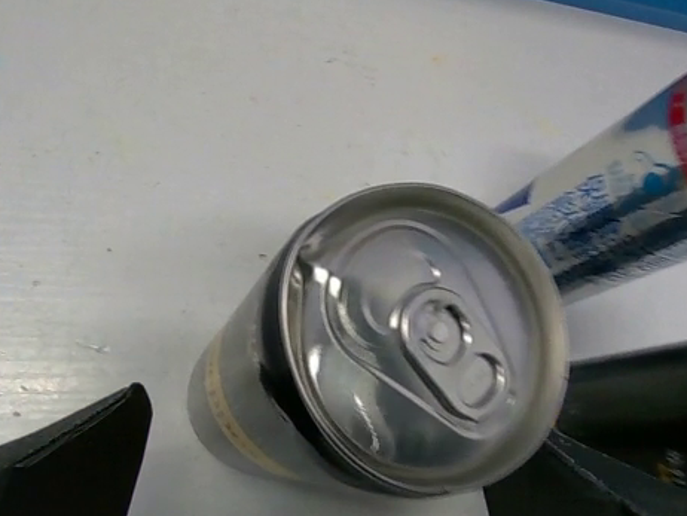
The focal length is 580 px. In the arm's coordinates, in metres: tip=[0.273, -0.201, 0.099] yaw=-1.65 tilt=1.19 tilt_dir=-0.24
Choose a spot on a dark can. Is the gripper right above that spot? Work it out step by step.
Dark can: at (391, 362)
Going straight down, the gripper lands at: (309, 404)
Offset right in the picture ≈ -0.005 m, ignoring height (the point only appears right of the landing spot because of the viewpoint)
Offset up in the picture ≈ -0.001 m
Picture right, in the arm's axes = (cos(yaw), sin(yaw)) = (cos(-1.65), sin(-1.65)) = (-0.079, -0.997)
Picture up, in the arm's axes = (-sin(yaw), cos(yaw)) = (0.997, -0.079)
Move = offset right × picture right + offset up × picture up = -0.005 × (-0.079, -0.997) + (-0.001) × (0.997, -0.079) = (-0.001, 0.005) m
New position = tip + move = (0.273, -0.201) + (-0.001, 0.005) = (0.272, -0.196) m
Length of the move = √((-0.001)² + 0.005²) = 0.005 m
Lined up (within 0.02 m)? 0.005 < 0.02, so yes
